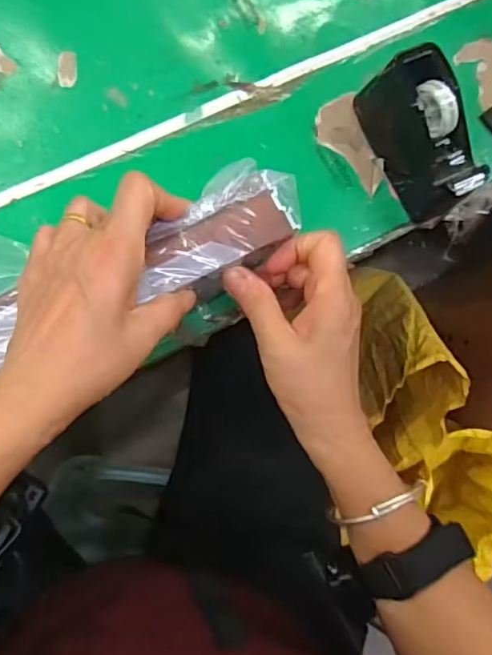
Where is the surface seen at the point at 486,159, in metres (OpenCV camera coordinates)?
(0.199, -0.138, 0.481)

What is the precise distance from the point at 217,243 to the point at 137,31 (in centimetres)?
21.0

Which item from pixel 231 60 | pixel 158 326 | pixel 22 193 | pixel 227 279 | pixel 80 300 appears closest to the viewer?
pixel 80 300

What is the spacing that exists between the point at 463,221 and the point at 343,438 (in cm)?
25.8

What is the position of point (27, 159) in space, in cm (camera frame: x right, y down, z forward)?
(-16.2, -12.4, 41.1)

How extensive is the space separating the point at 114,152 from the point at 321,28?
199mm

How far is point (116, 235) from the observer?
0.961ft

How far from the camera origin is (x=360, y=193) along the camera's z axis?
0.45 meters

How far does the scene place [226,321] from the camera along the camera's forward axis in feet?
1.41

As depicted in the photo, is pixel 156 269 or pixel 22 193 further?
pixel 22 193

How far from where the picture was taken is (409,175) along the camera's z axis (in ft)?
1.51

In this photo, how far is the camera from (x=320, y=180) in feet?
1.47

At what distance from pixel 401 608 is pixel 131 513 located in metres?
0.31

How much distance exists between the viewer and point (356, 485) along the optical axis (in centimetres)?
33.7

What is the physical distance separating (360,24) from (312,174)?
0.454 ft

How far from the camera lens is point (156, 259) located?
0.34 metres

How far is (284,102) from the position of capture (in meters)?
0.46

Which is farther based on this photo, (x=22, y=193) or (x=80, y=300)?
(x=22, y=193)

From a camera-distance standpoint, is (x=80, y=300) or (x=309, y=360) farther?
(x=309, y=360)

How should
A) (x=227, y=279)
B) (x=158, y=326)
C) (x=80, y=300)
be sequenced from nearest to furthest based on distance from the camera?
(x=80, y=300) < (x=158, y=326) < (x=227, y=279)

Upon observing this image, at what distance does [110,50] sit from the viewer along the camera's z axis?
43.3cm

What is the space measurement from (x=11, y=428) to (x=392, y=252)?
0.91 m

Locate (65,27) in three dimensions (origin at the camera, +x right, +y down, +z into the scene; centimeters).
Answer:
(-13.8, -22.8, 42.8)
